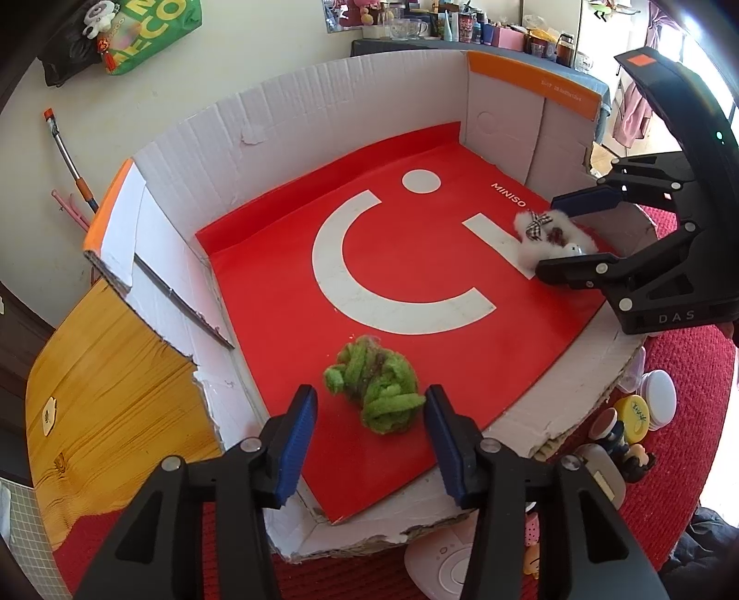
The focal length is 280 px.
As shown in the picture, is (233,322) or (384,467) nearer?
(384,467)

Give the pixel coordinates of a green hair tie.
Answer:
[377,386]

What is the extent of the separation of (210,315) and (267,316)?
0.116ft

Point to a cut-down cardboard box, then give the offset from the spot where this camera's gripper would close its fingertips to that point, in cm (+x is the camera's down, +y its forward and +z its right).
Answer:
(296, 106), offset (-18.0, 1.7, -5.0)

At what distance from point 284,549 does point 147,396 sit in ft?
0.519

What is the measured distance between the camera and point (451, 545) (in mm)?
83

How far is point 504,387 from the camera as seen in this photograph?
12.8 centimetres

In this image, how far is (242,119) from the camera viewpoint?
0.134 meters

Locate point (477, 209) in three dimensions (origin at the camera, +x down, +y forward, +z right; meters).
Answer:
(-0.085, 0.194, 0.082)

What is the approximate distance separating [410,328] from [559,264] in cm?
9.7

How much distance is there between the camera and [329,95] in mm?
153

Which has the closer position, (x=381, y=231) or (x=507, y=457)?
(x=507, y=457)

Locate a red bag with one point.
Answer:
(277, 259)

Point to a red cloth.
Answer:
(684, 369)

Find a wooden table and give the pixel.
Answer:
(106,383)

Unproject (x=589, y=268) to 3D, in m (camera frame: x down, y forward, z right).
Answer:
(-0.028, 0.119, 0.120)

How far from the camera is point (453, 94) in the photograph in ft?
0.616

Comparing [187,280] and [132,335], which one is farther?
[132,335]

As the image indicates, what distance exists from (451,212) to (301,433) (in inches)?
7.07

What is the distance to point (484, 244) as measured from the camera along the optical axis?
0.580 ft

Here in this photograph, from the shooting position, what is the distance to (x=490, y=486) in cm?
6.0

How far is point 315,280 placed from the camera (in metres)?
0.174
